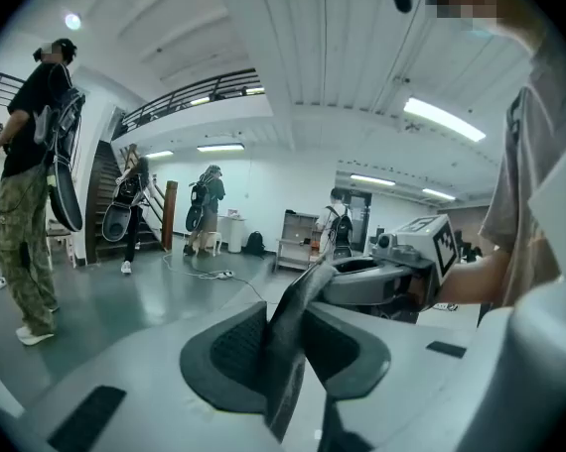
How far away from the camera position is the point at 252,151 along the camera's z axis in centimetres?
332.8

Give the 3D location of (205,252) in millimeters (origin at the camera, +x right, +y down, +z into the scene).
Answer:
(-1481, 496, 2617)

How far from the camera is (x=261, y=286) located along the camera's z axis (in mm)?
2100

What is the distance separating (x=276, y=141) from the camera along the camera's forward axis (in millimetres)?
3117

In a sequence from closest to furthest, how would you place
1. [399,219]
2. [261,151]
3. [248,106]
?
[248,106] < [261,151] < [399,219]

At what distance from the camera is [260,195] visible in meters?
3.294

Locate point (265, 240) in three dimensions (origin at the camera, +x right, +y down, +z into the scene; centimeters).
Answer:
(-38.3, 31.8, 327.1)

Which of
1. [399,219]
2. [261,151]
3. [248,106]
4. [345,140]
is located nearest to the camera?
[248,106]

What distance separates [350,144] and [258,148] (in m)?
2.036

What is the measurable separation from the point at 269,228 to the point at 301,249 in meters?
0.827

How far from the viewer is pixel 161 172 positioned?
3.671 meters

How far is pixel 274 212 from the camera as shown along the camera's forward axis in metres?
3.255

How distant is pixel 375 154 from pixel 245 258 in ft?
11.680

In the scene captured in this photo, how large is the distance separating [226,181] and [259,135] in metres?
1.319

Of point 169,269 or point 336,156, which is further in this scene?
point 336,156

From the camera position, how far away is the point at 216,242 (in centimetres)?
279.5

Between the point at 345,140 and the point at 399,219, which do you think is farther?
the point at 399,219

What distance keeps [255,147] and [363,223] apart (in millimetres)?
4569

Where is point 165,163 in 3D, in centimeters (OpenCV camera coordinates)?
(-355.8, -196.0, 365.7)

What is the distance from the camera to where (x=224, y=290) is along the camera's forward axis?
4.615ft

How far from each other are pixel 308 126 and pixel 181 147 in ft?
11.310

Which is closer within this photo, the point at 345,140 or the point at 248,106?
the point at 248,106

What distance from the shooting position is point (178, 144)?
10.531ft
